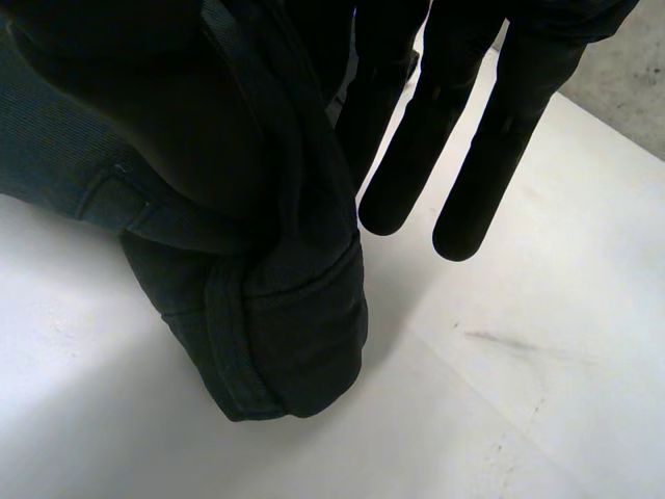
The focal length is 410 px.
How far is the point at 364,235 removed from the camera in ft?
0.727

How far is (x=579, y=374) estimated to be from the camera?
0.208 metres

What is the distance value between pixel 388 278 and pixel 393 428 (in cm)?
7.5

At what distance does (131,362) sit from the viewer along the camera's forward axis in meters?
0.136

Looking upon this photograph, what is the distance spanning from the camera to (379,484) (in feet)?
0.452

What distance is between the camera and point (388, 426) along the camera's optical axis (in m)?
0.153

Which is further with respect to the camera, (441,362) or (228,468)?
(441,362)

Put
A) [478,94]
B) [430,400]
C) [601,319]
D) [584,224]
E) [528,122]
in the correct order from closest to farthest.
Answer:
[528,122] → [430,400] → [601,319] → [584,224] → [478,94]

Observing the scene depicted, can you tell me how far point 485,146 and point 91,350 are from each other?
140 mm

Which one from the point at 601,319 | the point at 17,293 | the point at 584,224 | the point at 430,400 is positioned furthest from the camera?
the point at 584,224

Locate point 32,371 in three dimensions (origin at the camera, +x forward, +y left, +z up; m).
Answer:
(0.125, 0.091, -0.039)

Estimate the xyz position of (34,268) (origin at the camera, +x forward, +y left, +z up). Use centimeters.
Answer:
(14.4, 10.4, -0.8)

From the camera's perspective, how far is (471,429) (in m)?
0.165

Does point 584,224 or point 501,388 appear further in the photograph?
point 584,224

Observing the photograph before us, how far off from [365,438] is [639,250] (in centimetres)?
31.0

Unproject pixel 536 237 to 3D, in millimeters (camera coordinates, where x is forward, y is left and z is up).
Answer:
(285, -145, 6)

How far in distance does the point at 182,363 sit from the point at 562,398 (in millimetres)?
173

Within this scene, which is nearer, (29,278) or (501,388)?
(29,278)

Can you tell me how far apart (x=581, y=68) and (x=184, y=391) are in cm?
65.9

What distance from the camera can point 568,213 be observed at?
0.327m

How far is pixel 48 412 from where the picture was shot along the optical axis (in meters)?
0.120

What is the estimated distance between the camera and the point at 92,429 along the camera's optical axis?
0.121 m
